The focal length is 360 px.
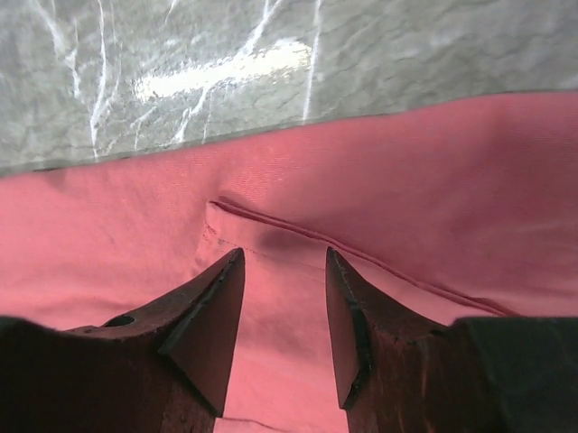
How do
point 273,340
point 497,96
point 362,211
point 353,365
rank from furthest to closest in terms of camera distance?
point 273,340
point 362,211
point 497,96
point 353,365

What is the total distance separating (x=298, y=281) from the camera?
0.17 m

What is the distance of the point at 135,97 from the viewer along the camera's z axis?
0.17 metres

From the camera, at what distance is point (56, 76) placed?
0.562ft

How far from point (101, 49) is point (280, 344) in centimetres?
16.5

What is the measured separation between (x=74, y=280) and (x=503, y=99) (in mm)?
236

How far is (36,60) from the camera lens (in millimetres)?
171

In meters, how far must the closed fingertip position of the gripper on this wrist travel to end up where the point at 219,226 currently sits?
0.04

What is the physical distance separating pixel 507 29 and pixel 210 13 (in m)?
0.11

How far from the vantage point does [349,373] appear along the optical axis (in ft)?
0.27

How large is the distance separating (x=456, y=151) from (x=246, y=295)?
117 millimetres

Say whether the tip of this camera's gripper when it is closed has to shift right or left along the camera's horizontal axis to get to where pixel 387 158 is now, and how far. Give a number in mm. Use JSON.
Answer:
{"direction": "right", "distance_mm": 41}

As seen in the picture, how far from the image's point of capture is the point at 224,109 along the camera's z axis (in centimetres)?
15.8

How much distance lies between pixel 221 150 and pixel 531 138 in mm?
120

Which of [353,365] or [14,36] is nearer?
[353,365]

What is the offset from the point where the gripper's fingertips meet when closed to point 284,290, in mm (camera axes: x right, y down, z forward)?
(-1, 19, 26)

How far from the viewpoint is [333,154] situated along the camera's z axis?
0.479ft

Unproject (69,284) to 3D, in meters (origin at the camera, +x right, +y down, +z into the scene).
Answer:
(-0.138, 0.042, 0.213)

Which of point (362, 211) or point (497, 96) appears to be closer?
point (497, 96)

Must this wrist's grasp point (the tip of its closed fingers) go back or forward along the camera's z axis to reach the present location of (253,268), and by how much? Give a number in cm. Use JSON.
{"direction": "forward", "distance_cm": 2.5}

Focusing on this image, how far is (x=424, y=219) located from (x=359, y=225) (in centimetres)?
2.6

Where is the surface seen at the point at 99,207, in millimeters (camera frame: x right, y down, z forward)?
(-103, -4, 184)

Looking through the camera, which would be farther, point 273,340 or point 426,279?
point 273,340

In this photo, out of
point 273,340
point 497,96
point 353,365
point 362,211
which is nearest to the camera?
point 353,365

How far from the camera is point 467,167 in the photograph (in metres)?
0.13

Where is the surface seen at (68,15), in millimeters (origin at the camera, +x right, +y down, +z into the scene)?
(-103, -90, 158)

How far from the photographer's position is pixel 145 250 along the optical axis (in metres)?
0.19
